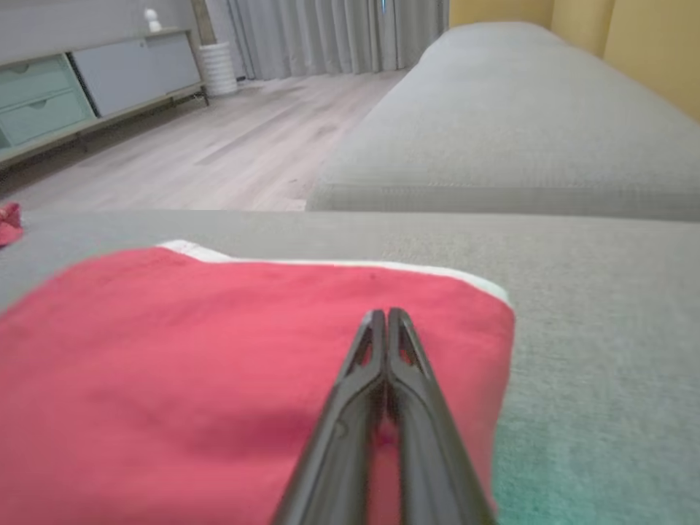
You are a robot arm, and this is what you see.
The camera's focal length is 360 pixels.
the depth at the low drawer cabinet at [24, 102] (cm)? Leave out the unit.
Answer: 170.2
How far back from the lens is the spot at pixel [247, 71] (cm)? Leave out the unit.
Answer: 358.3
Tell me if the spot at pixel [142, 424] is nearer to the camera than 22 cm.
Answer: Yes.
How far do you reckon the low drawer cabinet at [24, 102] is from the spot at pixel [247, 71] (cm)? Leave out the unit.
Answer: 221.9
